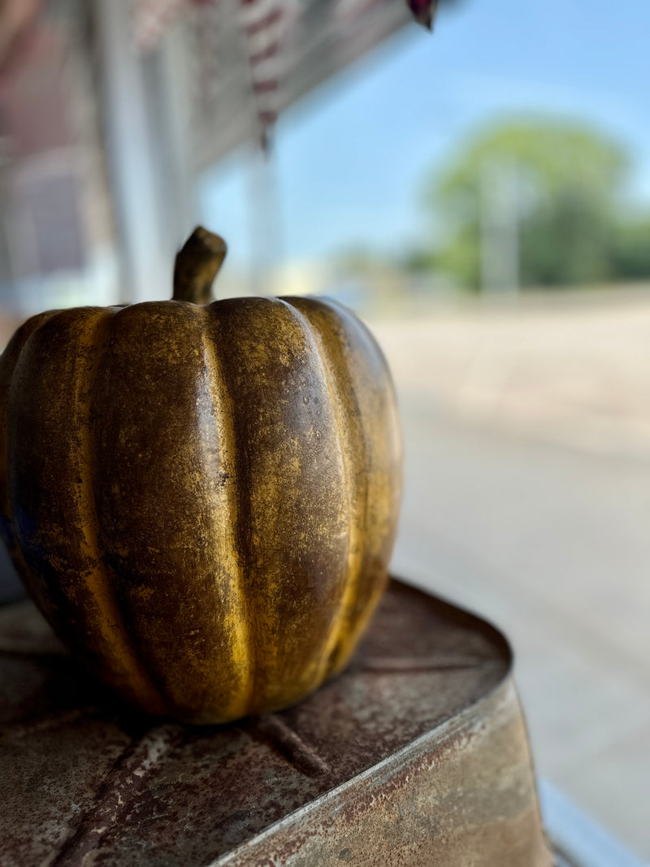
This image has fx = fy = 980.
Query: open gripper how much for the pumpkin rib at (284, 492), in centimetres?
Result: 4.6cm.
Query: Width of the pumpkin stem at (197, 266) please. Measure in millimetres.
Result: 21mm.
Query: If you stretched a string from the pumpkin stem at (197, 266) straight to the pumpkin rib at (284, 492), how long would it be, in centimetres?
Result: 13.2cm.
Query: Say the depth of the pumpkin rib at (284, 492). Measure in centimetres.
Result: 44.1cm.
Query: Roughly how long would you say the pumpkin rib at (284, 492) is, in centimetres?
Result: 18.3cm.
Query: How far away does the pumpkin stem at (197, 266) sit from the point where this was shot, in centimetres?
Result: 49.7cm.
